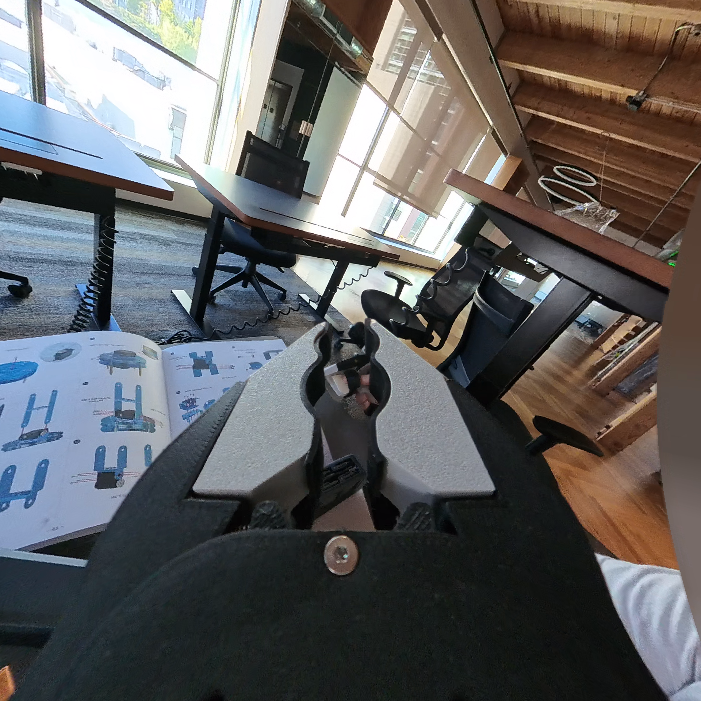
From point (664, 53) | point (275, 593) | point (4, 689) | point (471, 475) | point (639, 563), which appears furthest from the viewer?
point (664, 53)

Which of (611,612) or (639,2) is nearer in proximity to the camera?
(611,612)

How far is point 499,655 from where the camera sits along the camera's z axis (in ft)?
0.131

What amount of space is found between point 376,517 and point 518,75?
6.917 metres

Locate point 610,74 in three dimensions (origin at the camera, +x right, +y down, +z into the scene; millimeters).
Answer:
(3032, -3224, 3433)

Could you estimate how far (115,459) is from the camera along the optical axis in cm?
30.9

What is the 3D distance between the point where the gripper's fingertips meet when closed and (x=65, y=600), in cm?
28.1

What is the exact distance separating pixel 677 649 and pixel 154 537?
0.538m

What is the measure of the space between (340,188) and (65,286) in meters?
3.687

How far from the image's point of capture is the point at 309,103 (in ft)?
8.659

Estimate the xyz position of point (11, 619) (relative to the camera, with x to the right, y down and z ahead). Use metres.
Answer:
(-0.220, 0.175, 0.191)

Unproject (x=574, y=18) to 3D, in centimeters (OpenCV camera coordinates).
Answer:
(249.8, -369.3, 327.4)

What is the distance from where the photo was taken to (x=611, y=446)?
2921mm

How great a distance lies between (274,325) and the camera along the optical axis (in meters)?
2.071

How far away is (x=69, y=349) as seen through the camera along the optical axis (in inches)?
15.31

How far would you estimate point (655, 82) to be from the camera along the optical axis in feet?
10.602

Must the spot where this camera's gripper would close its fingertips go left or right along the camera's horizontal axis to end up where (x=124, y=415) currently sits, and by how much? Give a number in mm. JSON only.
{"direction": "left", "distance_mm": 267}

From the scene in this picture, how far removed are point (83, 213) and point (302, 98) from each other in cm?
199.9

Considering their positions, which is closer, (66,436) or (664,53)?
(66,436)

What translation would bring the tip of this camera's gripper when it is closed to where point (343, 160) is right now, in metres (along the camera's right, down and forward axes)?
(-0.096, -2.563, 3.843)

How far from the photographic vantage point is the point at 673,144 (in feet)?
12.578

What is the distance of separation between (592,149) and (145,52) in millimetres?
6378

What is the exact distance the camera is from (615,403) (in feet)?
14.913

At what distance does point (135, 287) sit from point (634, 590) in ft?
7.281

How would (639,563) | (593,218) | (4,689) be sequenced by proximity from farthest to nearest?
(639,563), (593,218), (4,689)

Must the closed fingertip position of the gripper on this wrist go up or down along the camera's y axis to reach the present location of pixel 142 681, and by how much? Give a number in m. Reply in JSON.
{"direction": "down", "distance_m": 0.057}

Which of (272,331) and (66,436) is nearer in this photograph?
(66,436)
